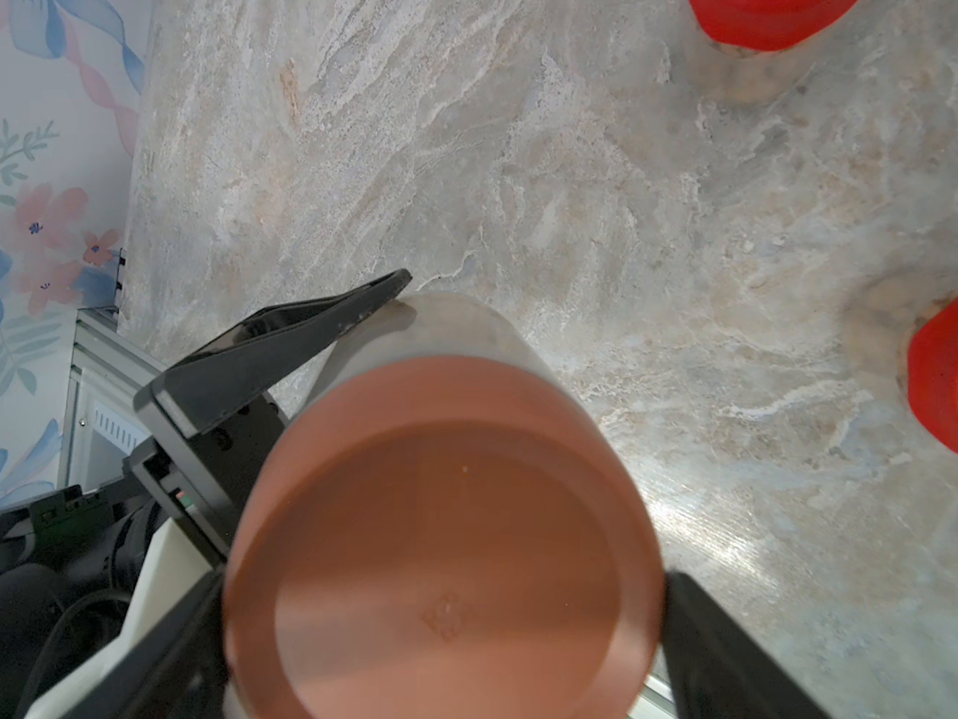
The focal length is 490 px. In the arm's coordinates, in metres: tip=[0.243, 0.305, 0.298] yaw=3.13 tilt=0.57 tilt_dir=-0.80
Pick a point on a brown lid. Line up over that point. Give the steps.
Brown lid: at (445, 586)
Where the gripper would land: (459, 598)
Offset right in the image ~ 0.001 m
Offset up in the image ~ 0.008 m
Image right, in the arm's axes = (cos(yaw), sin(yaw)) = (cos(3.13), sin(3.13)) = (-1.000, 0.012)
Image up, in the arm's axes = (-sin(yaw), cos(yaw)) = (-0.012, -1.000)
Move = offset right * image right + offset up * image up = 0.001 * (-1.000, 0.012) + 0.008 * (-0.012, -1.000) = (-0.001, -0.008) m
New position = tip + move = (0.243, 0.305) + (-0.001, -0.008) = (0.242, 0.297) m
Distance to move = sqrt((-0.001)**2 + (-0.008)**2) = 0.008 m
Lined up before the move (within 0.02 m)? 0.008 < 0.02, so yes
